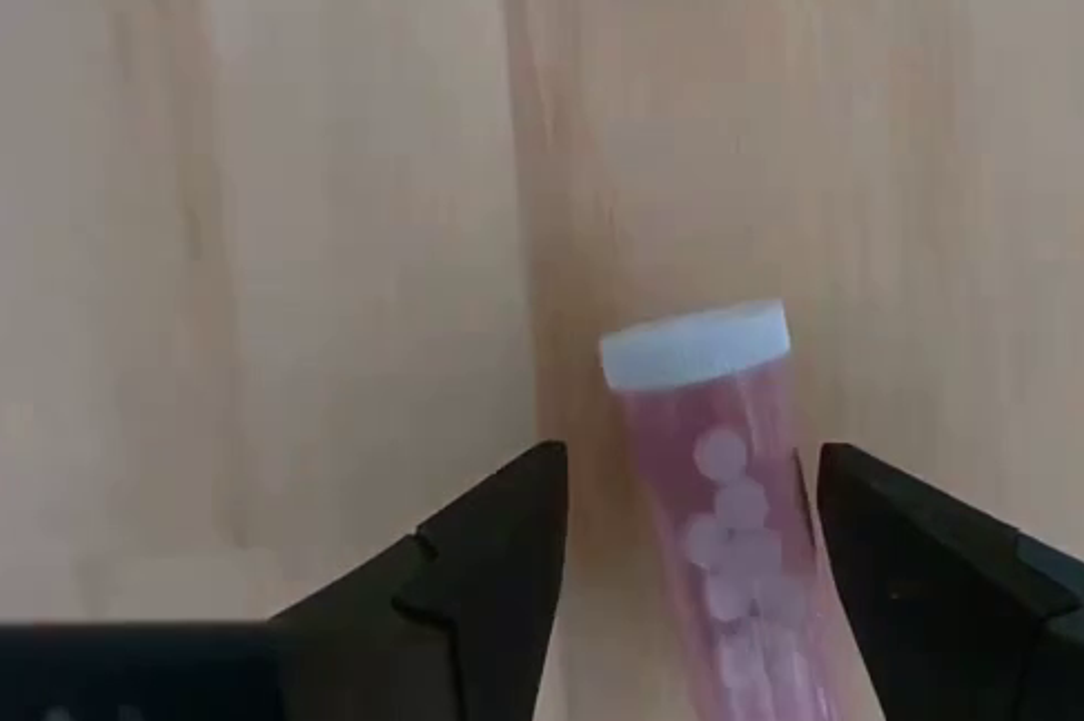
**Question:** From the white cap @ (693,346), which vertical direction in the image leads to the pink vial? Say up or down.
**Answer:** down

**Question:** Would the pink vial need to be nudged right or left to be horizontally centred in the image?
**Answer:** left

